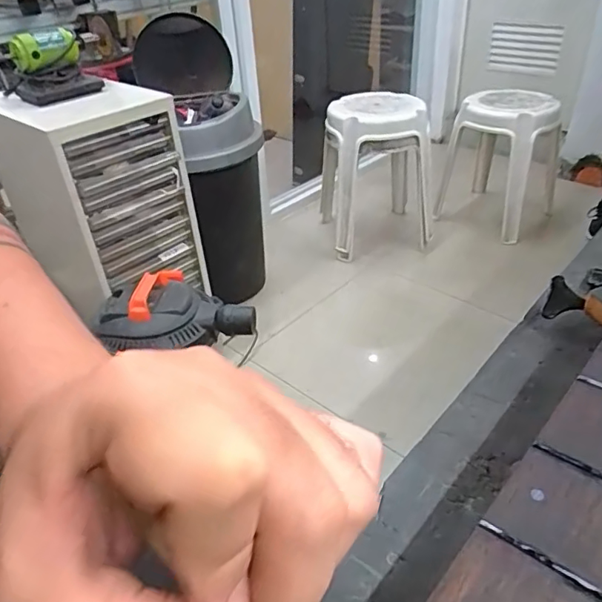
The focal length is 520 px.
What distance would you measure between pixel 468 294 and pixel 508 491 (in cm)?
154.2

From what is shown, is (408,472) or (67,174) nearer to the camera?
(408,472)

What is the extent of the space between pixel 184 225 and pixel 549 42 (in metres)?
1.996

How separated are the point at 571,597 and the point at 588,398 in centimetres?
8.9

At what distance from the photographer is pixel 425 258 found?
1812 millimetres

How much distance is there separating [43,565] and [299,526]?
6.6 centimetres

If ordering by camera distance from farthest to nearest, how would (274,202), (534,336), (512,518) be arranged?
(274,202) → (534,336) → (512,518)

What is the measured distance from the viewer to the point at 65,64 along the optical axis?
1157 mm

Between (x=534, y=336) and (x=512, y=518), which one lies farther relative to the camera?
(x=534, y=336)

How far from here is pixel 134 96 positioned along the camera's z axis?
1.185 meters

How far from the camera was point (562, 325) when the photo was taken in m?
0.334

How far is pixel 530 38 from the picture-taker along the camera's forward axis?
96.22 inches

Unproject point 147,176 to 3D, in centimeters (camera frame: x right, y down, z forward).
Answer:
(-34.3, -27.8, 115.7)

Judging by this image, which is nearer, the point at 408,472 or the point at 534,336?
the point at 408,472

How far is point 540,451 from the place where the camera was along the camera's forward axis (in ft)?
0.665

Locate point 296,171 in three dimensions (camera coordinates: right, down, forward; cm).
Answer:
(-2.0, -62.2, 249.6)

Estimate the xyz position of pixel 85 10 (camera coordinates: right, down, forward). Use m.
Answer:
(-0.670, -0.906, 1.616)

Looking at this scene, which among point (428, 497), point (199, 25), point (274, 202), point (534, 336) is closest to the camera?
point (428, 497)

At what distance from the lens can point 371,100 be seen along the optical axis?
171.2 cm

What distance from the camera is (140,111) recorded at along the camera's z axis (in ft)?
3.580

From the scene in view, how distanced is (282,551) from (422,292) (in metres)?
1.615

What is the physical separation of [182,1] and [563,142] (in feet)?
5.373

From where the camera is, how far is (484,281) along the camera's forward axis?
1687 mm
